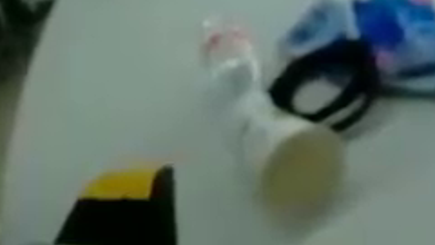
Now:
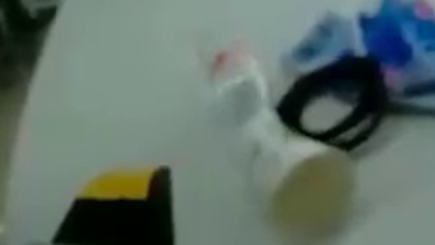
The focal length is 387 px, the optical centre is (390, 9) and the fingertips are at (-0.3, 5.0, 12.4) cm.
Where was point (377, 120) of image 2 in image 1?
[369, 102]
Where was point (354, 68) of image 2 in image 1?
[346, 51]
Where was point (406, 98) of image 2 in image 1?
[398, 81]
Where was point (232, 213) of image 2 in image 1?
[224, 193]
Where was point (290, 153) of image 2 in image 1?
[277, 131]
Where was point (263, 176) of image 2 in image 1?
[252, 154]
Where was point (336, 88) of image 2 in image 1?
[328, 71]
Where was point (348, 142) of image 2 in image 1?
[339, 123]
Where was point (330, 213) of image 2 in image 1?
[319, 192]
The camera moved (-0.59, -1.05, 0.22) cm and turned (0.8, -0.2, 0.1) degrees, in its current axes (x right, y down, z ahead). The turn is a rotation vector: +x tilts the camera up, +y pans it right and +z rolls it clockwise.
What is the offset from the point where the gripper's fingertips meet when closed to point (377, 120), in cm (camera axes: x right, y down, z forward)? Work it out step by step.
In image 1: (369, 102)
Lens distortion: too large to triangulate
Depth ≈ 32.5 cm
Right of the camera ≈ -1.1 cm
Down from the camera ≈ 9.6 cm
From the fingertips = (right, down, depth) − fingertips = (-1.1, 9.6, 32.5) − (-0.3, 5.0, 12.4) = (-0.8, 4.6, 20.1) cm
Between the fingers? no
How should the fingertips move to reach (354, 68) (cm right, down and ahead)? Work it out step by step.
In image 1: (346, 51)
Lens distortion: small
Without the rotation = (346, 51) rotated by (-0.8, 0.2, -0.1) degrees = (347, 57)
Disparity in y = 57 − 68 = -11 px
Pixels from centre = 57 − 9 = 48 px
Depth = (focal length × move down − pixels from centre × move ahead) / disparity = (387 × (-1.05) − 48 × 0.22) / (-11) = (-406.35 − 10.56) / (-11) = -416.91 / (-11) = 37.9 cm
Right of the camera = (x − centre x) × depth / focal length = (354 − 390) × 37.9 / 387 = -3.5 cm
Down from the camera = (y − centre y) × depth / focal length = (68 − 9) × 37.9 / 387 = 5.8 cm
From the fingertips = (right, down, depth) − fingertips = (-3.5, 5.8, 37.9) − (-0.3, 5.0, 12.4) = (-3.2, 0.8, 25.5) cm
Between the fingers? no
